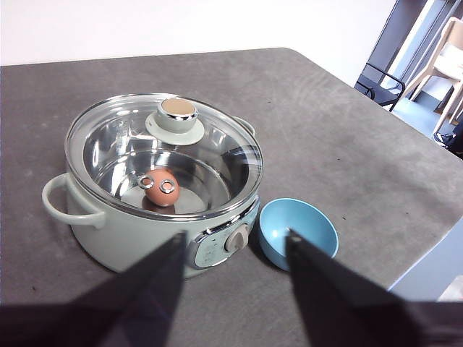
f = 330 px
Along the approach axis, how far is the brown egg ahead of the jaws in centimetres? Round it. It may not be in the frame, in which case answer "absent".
28
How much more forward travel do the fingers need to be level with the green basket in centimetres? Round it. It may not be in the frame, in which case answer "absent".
absent
